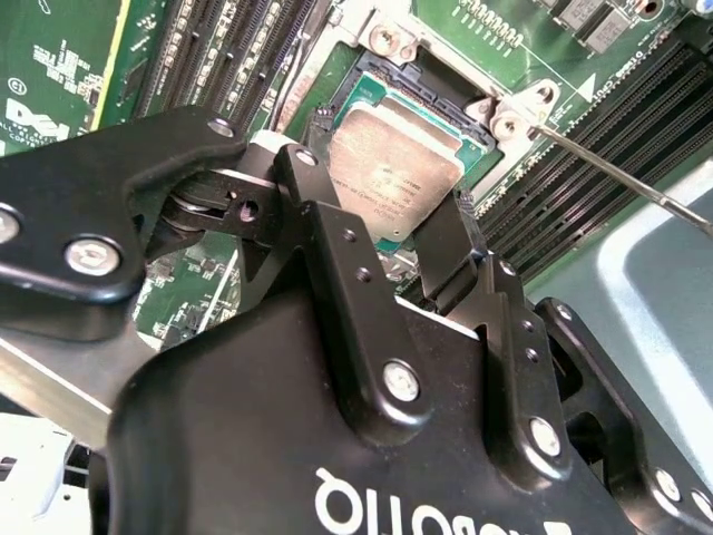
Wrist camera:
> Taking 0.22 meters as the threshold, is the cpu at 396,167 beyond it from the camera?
Nope
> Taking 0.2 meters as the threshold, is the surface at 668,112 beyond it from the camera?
Nope
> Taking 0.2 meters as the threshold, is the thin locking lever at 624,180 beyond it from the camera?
Nope
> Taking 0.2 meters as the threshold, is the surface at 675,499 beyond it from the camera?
Nope
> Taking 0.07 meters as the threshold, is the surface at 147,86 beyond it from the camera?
Yep
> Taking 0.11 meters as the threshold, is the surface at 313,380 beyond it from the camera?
Nope
